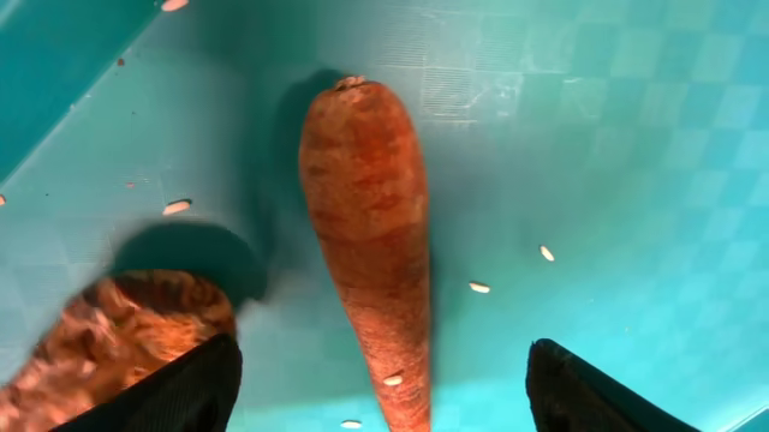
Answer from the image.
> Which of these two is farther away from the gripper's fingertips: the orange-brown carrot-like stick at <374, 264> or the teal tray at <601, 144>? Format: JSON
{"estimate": "teal tray"}
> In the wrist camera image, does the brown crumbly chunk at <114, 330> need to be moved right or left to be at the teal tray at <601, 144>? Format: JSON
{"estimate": "right"}
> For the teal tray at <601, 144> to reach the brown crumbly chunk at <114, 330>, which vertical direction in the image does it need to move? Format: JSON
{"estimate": "down"}
